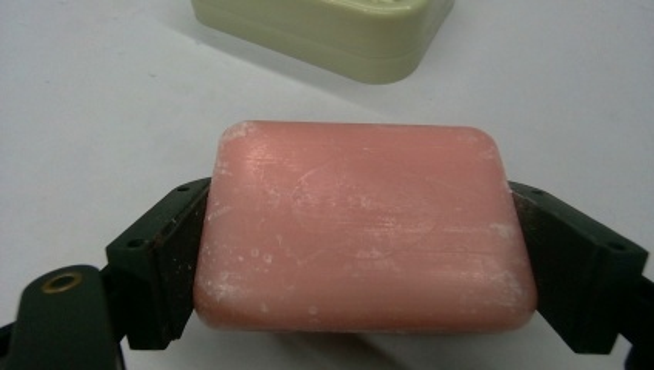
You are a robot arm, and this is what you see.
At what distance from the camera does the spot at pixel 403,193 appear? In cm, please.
About 7.7 centimetres.

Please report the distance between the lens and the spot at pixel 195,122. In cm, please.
About 14.1 centimetres.

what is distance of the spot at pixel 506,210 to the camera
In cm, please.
About 7.6 centimetres.

